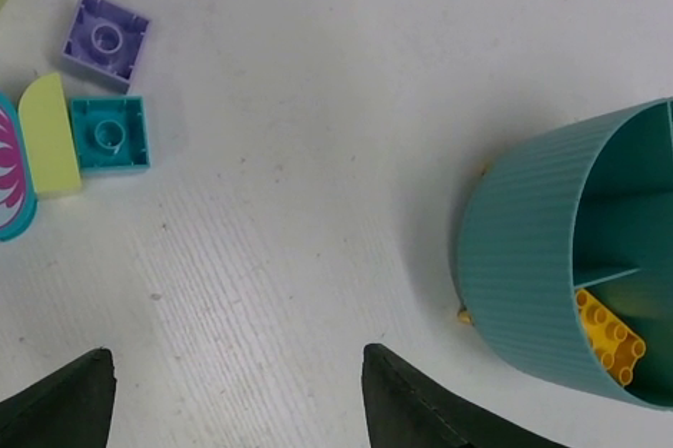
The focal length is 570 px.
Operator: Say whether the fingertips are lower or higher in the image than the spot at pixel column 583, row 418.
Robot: higher
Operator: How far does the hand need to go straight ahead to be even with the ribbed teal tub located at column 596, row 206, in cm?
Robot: approx. 13.6 cm
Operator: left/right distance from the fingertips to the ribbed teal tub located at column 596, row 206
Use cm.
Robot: right: 18.1 cm
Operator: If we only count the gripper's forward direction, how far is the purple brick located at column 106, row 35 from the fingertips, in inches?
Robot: approx. 6.5 in
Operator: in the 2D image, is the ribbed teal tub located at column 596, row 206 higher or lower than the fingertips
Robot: higher
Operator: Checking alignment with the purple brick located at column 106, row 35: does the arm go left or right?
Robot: left
